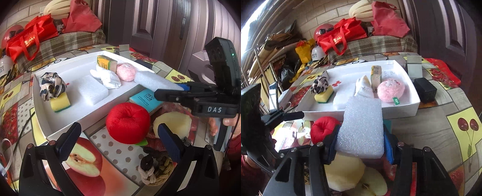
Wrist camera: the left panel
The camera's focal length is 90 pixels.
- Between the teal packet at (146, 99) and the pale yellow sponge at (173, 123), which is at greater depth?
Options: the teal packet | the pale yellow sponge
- the teal packet
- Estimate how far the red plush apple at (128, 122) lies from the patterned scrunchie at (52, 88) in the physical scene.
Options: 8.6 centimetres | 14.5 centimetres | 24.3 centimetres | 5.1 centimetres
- 14.5 centimetres
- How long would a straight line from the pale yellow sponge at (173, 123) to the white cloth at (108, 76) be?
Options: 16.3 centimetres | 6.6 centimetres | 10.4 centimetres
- 16.3 centimetres
